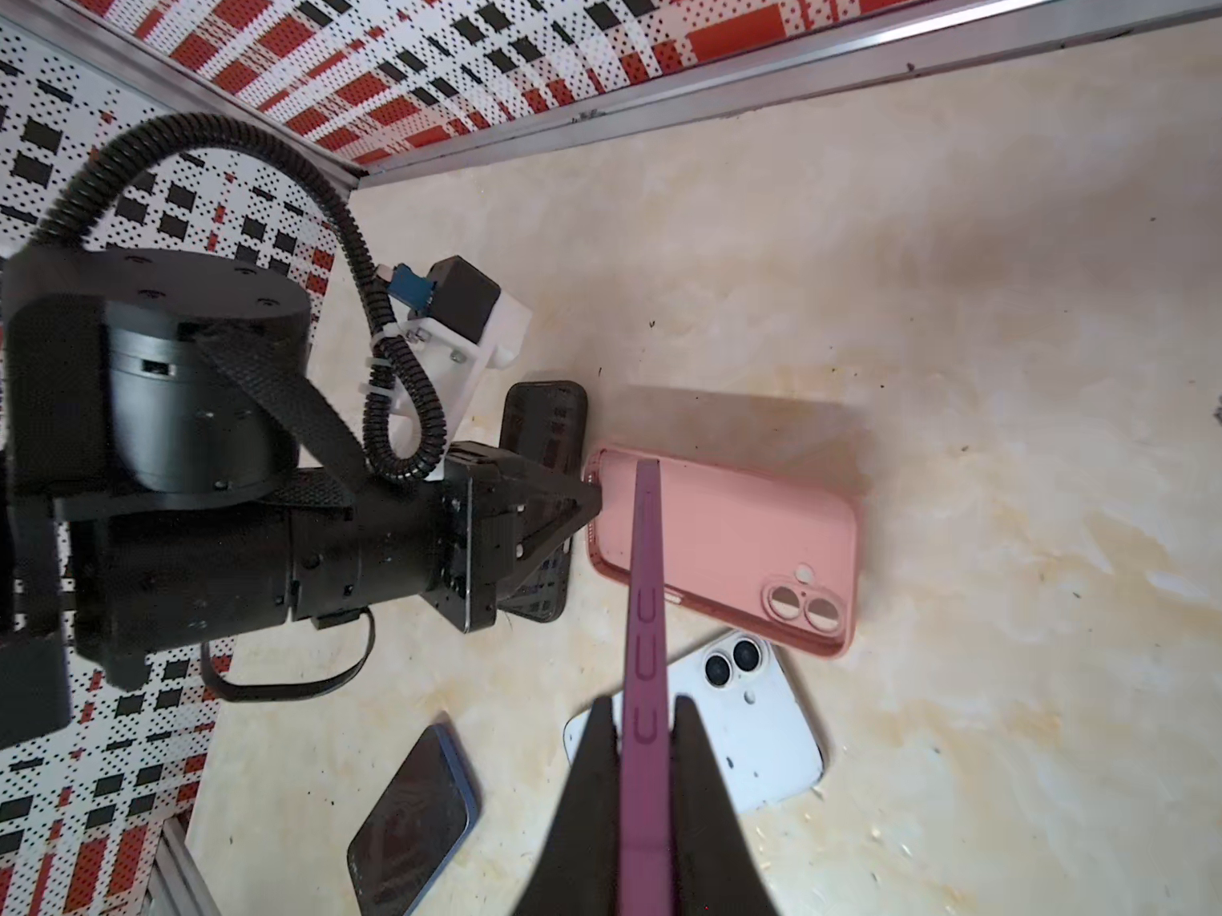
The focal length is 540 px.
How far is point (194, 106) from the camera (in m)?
0.55
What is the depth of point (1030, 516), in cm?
22.2
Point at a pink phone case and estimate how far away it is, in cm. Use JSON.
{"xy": [760, 540], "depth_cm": 25.9}
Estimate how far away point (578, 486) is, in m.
0.30
